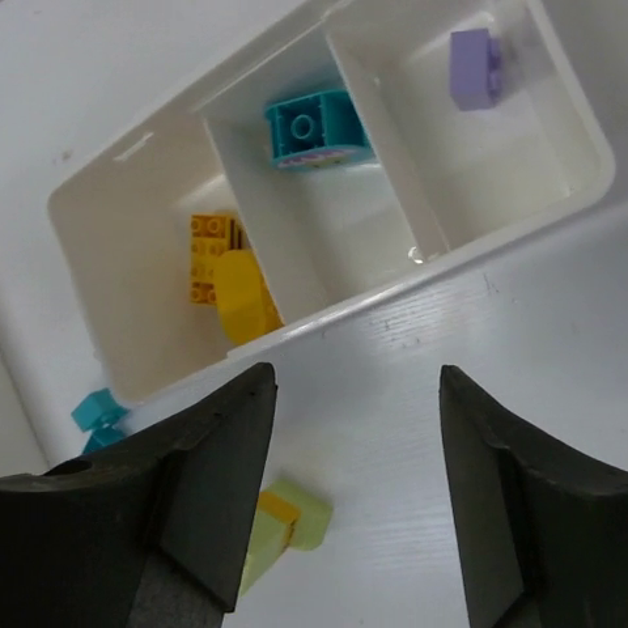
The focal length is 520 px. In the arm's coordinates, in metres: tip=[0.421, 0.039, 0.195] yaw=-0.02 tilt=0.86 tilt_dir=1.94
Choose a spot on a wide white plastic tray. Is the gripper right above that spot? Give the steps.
Wide white plastic tray: pixel (458, 183)
Where the gripper would land: (486, 317)
Offset right in the picture ≈ -0.018 m
Offset up in the picture ≈ 0.080 m
Picture right, in the arm's axes = (cos(yaw), sin(yaw)) = (cos(-0.02), sin(-0.02)) = (1.000, -0.020)
Picture up, in the arm's axes = (-sin(yaw), cos(yaw)) = (0.020, 1.000)
Move = offset right × picture right + offset up × picture up = -0.018 × (1.000, -0.020) + 0.080 × (0.020, 1.000) = (-0.016, 0.080) m
New position = tip + move = (0.421, 0.039) + (-0.016, 0.080) = (0.405, 0.119) m
Length of the move = √((-0.016)² + 0.080²) = 0.082 m
Lined up (within 0.02 m)? 0.082 ≥ 0.02, so no
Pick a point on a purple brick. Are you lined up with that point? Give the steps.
Purple brick: pixel (475, 79)
Where the gripper would land: (486, 317)
Offset right in the picture ≈ -0.001 m
Offset up in the picture ≈ 0.127 m
Picture right, in the arm's axes = (cos(yaw), sin(yaw)) = (cos(-0.02), sin(-0.02)) = (1.000, -0.020)
Picture up, in the arm's axes = (-sin(yaw), cos(yaw)) = (0.020, 1.000)
Move = offset right × picture right + offset up × picture up = -0.001 × (1.000, -0.020) + 0.127 × (0.020, 1.000) = (0.002, 0.127) m
New position = tip + move = (0.421, 0.039) + (0.002, 0.127) = (0.423, 0.166) m
Length of the move = √(0.002² + 0.127²) = 0.127 m
Lined up (within 0.02 m)? 0.127 ≥ 0.02, so no
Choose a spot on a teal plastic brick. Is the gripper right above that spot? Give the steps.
Teal plastic brick: pixel (97, 411)
Where the gripper would land: (486, 317)
Offset right in the picture ≈ -0.290 m
Offset up in the picture ≈ -0.084 m
Picture right, in the arm's axes = (cos(yaw), sin(yaw)) = (cos(-0.02), sin(-0.02)) = (1.000, -0.020)
Picture up, in the arm's axes = (-sin(yaw), cos(yaw)) = (0.020, 1.000)
Move = offset right × picture right + offset up × picture up = -0.290 × (1.000, -0.020) + (-0.084) × (0.020, 1.000) = (-0.292, -0.078) m
New position = tip + move = (0.421, 0.039) + (-0.292, -0.078) = (0.129, -0.039) m
Length of the move = √((-0.292)² + (-0.078)²) = 0.302 m
Lined up (within 0.02 m)? 0.302 ≥ 0.02, so no
